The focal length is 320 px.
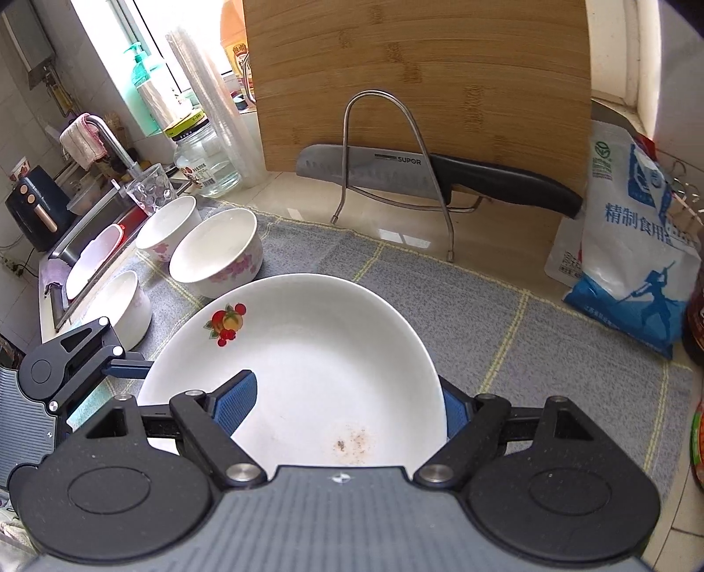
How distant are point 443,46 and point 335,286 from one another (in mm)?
217

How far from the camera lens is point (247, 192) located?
1.619 ft

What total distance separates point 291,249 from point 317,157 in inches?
4.16

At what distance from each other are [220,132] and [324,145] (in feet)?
0.731

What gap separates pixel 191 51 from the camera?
1.037 feet

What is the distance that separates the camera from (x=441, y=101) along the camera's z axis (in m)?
0.225

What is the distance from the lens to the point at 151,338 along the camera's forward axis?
1.139 ft

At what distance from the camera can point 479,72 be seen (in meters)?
0.191

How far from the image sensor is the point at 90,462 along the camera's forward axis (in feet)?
0.156

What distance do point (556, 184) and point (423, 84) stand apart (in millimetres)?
135

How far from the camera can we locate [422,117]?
0.242 metres

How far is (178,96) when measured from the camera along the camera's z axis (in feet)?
2.048

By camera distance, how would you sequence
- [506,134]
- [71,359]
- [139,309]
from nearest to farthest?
[71,359] → [506,134] → [139,309]

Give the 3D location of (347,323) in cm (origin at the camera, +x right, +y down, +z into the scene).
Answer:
(0.3, 1.0, 15.6)

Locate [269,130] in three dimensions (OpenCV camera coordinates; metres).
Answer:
(-0.084, -0.206, 0.350)

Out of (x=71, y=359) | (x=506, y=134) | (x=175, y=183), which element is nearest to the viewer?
(x=71, y=359)

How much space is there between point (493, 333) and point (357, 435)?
0.150m

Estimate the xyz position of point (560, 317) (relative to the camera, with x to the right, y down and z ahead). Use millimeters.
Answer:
(174, 13, 217)

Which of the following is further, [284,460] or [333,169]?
[333,169]

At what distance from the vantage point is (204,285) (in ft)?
0.990

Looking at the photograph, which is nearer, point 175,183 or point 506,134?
point 506,134

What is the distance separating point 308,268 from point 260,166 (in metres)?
0.256

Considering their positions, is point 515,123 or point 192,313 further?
point 192,313
